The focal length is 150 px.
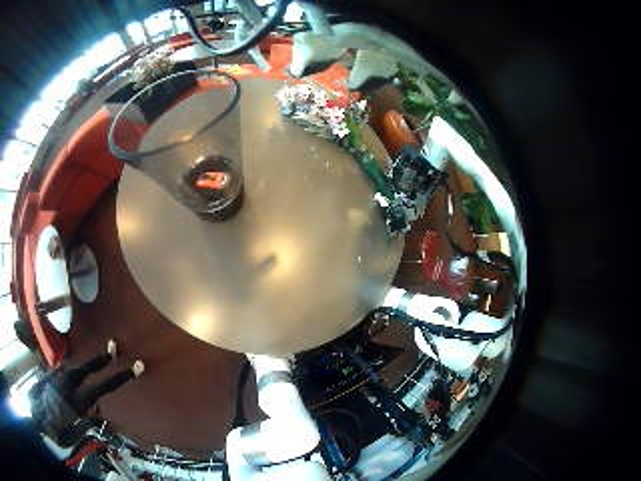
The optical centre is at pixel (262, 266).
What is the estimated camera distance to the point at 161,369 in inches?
43.18

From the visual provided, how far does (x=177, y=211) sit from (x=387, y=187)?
58.2 centimetres

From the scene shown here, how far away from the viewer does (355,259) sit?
36.6 cm

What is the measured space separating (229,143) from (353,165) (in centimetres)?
42.9

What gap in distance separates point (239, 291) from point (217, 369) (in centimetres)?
122.5

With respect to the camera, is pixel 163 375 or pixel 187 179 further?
pixel 163 375

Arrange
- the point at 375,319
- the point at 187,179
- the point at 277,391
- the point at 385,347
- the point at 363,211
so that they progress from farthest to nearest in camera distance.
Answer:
the point at 375,319
the point at 385,347
the point at 363,211
the point at 277,391
the point at 187,179

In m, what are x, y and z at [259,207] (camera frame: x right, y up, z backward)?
(-0.001, 0.136, -0.328)

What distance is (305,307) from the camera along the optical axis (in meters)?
0.361

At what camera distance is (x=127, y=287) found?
101.6cm

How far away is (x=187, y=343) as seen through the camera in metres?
1.109

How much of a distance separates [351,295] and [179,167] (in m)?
0.453

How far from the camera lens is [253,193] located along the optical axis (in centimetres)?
32.3

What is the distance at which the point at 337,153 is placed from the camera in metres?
0.334

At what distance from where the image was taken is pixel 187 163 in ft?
0.315

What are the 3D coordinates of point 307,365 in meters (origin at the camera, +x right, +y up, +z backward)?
(0.178, -0.370, -0.482)

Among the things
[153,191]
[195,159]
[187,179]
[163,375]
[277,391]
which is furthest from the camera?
[163,375]

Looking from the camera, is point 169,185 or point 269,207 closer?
point 169,185

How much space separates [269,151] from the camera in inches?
12.45

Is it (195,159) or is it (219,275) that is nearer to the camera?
(195,159)

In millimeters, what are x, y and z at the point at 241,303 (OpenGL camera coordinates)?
(-43, -86, -341)

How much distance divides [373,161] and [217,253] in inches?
20.43

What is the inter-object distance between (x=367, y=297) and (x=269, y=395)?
0.374 metres
